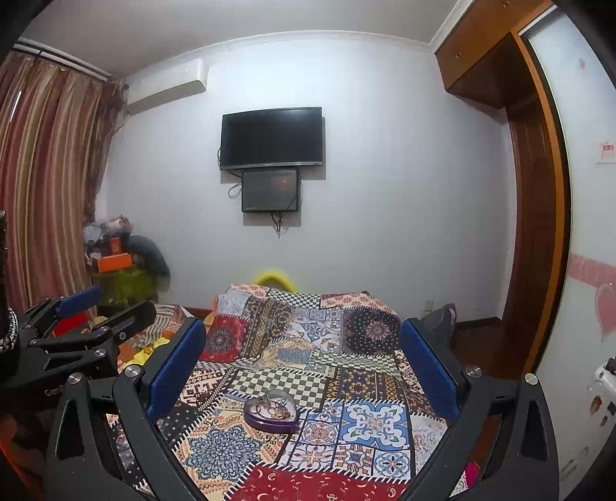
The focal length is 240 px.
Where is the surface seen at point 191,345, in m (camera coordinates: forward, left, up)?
(0.094, 0.049, -0.041)

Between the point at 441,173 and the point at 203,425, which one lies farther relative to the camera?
the point at 441,173

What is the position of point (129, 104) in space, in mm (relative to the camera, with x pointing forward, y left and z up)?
(1467, 1607, 1424)

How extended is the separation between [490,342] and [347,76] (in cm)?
243.8

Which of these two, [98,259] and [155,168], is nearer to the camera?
[98,259]

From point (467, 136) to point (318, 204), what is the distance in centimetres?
140.6

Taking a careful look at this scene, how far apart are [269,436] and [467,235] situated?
1915mm

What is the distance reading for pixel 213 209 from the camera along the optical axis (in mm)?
1695

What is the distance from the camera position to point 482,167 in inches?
56.60

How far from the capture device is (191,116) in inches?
62.09

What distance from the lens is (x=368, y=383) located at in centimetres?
48.4

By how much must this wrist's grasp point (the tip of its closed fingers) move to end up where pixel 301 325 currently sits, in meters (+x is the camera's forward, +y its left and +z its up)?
(0.721, -0.004, -0.223)

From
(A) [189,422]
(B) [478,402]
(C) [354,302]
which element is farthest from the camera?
(C) [354,302]

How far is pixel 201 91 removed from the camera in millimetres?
1528

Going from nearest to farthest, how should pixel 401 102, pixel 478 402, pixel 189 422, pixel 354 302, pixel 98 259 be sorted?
1. pixel 478 402
2. pixel 189 422
3. pixel 354 302
4. pixel 98 259
5. pixel 401 102

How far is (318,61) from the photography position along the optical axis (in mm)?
1418

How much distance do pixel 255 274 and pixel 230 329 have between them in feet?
3.107

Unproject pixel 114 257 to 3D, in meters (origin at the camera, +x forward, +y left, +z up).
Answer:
(1.319, 1.318, -0.018)

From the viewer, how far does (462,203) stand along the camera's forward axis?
4.971ft

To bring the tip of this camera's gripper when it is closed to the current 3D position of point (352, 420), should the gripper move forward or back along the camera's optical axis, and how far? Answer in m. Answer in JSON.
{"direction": "forward", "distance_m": 0.234}

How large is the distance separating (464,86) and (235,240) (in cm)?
221.9

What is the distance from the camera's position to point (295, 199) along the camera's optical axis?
1.560 meters

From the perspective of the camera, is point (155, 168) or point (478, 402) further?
point (155, 168)

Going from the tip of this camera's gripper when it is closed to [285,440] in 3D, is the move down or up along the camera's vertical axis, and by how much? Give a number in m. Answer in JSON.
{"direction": "down", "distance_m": 0.281}

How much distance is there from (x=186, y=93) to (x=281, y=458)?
2.324 m

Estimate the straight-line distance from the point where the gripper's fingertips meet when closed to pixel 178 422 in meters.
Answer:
0.402

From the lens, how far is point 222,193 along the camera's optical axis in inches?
65.72
